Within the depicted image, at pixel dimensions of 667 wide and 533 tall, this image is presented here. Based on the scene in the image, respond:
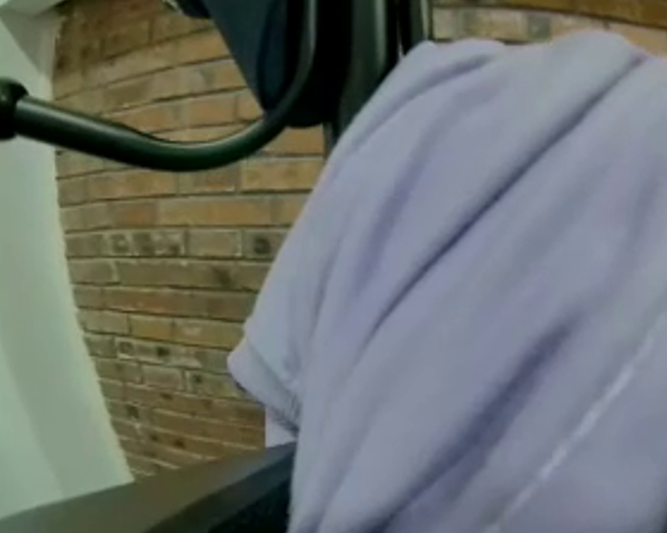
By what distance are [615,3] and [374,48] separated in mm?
595

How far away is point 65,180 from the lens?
691 mm

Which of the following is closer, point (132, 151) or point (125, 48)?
point (132, 151)

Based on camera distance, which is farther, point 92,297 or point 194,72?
point 92,297

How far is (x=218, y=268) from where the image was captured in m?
0.642

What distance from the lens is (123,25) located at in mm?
585

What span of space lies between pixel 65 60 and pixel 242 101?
18.41 inches

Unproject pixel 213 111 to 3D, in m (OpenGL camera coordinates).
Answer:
(-0.207, 0.265, -0.582)

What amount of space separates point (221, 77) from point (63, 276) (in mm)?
571

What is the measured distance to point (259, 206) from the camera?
0.599 metres

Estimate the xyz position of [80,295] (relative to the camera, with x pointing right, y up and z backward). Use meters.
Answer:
(-0.584, -0.064, -0.749)

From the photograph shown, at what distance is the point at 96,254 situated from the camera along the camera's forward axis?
70.9cm

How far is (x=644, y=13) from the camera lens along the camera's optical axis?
38.0 centimetres

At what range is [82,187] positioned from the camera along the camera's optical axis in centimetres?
68.3

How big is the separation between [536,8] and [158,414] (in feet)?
3.547

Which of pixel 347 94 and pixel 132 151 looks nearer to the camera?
pixel 132 151

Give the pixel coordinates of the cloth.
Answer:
[517,381]

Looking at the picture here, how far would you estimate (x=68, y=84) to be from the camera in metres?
0.643
